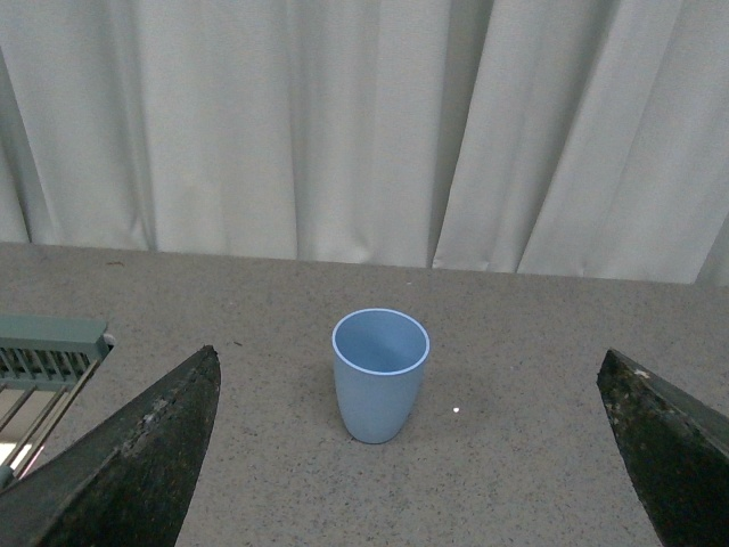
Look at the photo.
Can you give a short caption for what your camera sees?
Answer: Blue cup and slatted rack before a pale curtain
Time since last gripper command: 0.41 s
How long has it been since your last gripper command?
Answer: It has been 0.41 s since my last gripper command.
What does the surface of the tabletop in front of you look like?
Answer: It is grey-brown with a fine speckled texture.
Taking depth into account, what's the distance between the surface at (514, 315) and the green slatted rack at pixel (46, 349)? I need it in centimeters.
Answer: 53.3 centimeters
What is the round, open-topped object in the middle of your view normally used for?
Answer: Holding drinks
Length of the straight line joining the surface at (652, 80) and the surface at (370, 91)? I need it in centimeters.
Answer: 31.9 centimeters
